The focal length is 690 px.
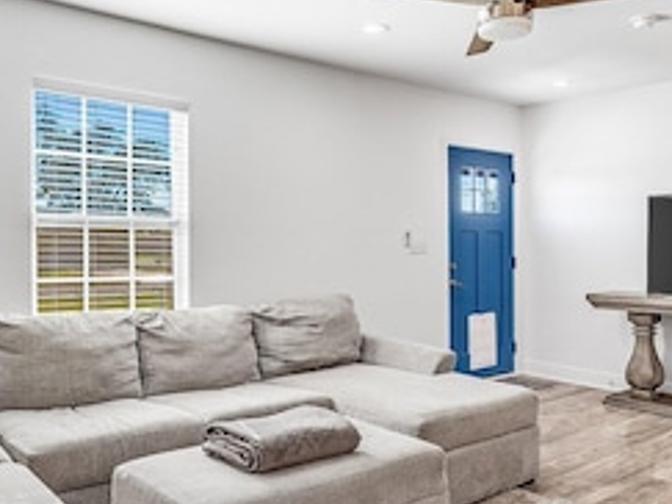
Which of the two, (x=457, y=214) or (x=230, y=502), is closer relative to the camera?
(x=230, y=502)

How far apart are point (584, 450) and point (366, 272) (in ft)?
6.37

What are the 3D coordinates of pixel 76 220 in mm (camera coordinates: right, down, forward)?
(-1426, -176, 3863)

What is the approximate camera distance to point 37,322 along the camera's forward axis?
334cm

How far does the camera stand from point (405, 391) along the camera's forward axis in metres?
3.53

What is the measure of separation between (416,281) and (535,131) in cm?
201

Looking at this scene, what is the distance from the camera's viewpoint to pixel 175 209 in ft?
13.9

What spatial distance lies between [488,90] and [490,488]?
3.53 metres

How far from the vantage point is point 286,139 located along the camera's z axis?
471cm

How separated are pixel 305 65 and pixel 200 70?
847 millimetres

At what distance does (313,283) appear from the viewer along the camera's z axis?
4.85 m

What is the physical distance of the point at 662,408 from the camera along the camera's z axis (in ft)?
16.3

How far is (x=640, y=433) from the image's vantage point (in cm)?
450

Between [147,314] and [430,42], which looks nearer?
[147,314]

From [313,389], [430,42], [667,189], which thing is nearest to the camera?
[313,389]

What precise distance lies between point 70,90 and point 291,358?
6.35 feet

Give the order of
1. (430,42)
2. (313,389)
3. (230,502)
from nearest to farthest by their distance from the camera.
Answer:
1. (230,502)
2. (313,389)
3. (430,42)

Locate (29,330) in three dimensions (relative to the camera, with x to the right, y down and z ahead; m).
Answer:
(-1.42, 0.37, 3.27)

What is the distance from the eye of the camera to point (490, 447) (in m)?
3.32

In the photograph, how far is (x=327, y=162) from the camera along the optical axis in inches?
195

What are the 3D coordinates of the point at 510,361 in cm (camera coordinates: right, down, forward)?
(163, 102, 640)

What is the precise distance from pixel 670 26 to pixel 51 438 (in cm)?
396

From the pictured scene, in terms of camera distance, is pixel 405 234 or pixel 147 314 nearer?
pixel 147 314
